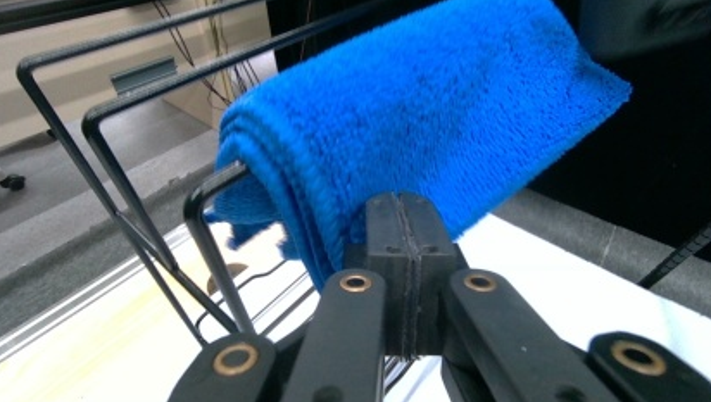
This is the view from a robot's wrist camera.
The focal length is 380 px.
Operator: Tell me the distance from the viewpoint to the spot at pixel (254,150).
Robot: 10.0 cm.
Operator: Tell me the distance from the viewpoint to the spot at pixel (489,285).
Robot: 6.6 cm.
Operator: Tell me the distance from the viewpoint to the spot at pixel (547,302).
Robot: 36.1 cm.
